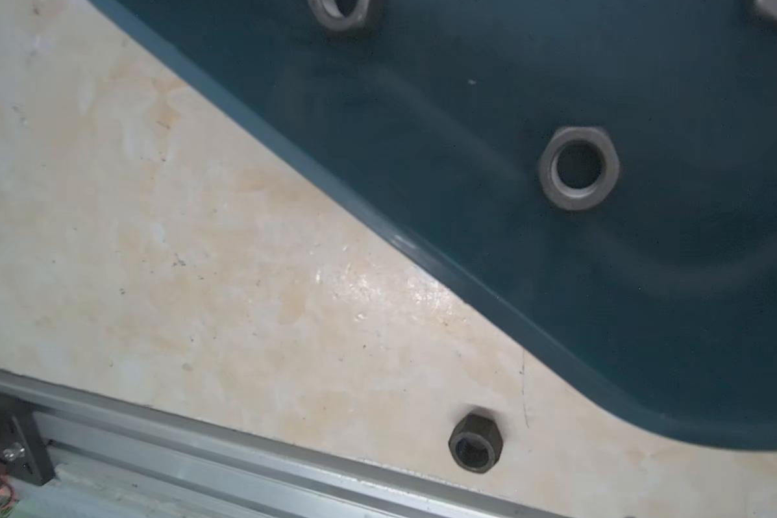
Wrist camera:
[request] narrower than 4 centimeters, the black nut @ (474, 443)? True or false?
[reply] True
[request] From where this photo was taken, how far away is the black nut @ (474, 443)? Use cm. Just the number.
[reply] 19.8
